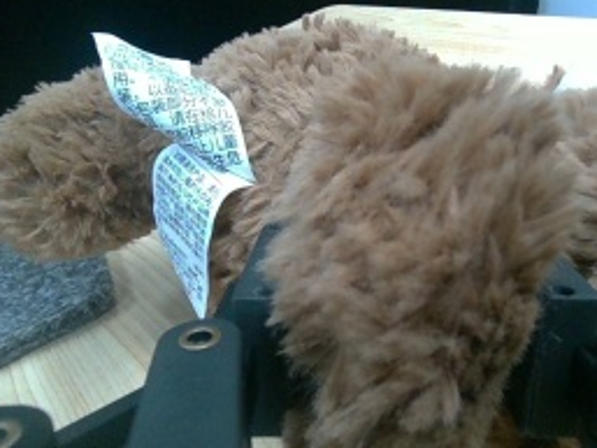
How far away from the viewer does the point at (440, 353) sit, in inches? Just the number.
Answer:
2.6
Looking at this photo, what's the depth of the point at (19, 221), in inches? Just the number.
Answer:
8.5
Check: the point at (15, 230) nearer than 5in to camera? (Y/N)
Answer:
N
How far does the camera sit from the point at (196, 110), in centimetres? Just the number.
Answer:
17.6
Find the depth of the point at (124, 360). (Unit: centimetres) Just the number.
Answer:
23.9
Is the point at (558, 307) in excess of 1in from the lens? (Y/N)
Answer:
Y
